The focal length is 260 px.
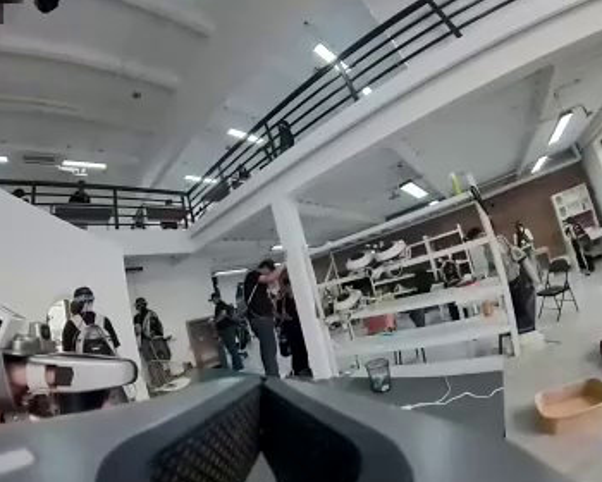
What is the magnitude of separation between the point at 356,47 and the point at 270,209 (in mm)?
2368

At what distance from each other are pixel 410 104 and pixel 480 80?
67.6 cm

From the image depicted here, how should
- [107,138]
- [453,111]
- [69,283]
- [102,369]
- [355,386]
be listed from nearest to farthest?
[102,369] < [69,283] < [453,111] < [355,386] < [107,138]

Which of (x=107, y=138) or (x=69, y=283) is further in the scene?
(x=107, y=138)

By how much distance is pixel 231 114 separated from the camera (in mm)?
6178

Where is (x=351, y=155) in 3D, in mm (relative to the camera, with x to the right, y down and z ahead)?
(548, -902, 2692)

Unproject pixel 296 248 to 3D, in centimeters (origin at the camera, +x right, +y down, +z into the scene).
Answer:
(-4.9, 9.4, 314.8)

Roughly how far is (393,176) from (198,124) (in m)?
3.89

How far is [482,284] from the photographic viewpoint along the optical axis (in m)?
2.25

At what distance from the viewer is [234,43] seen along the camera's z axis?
12.921 ft

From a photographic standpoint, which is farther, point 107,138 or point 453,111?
point 107,138

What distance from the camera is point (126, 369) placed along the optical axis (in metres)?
0.21

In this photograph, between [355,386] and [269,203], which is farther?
[269,203]

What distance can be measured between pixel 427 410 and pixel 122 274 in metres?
3.18

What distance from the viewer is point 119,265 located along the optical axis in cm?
242.9

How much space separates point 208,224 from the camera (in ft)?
14.17

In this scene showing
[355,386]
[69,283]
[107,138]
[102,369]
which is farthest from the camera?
[107,138]

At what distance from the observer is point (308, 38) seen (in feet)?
15.09

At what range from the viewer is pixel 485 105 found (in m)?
2.68

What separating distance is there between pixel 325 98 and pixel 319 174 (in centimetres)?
102.9

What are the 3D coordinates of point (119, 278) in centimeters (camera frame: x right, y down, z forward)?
(-196.0, 40.0, 237.5)

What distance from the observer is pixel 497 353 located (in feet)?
8.73

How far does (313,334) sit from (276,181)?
200.4 centimetres
